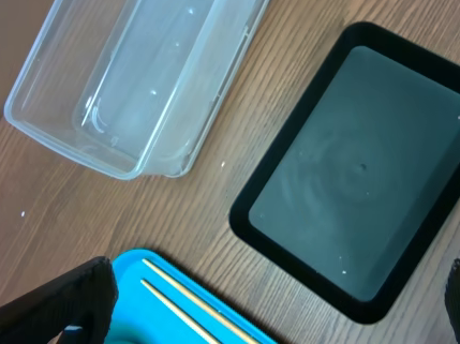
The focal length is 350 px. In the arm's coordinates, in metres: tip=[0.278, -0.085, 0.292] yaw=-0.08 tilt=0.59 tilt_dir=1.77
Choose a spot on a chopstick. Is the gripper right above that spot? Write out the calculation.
Chopstick: pixel (157, 269)
Going straight down, the gripper lands at: (328, 217)
Gap right in the image ≈ -0.204 m
Gap up in the image ≈ -0.066 m
Image right, in the arm's axes = (cos(yaw), sin(yaw)) = (cos(-0.08), sin(-0.08)) = (0.997, -0.080)
Image up, in the arm's axes = (-sin(yaw), cos(yaw)) = (0.080, 0.997)
Move = gap right · image right + gap up · image up = -0.204 · (0.997, -0.080) + (-0.066) · (0.080, 0.997) = (-0.209, -0.049) m
New position = tip + move = (0.278, -0.085) + (-0.209, -0.049) = (0.069, -0.134) m
Distance to move = √((-0.209)² + (-0.049)²) = 0.215 m
Lined up (within 0.02 m)? 0.215 ≥ 0.02, so no
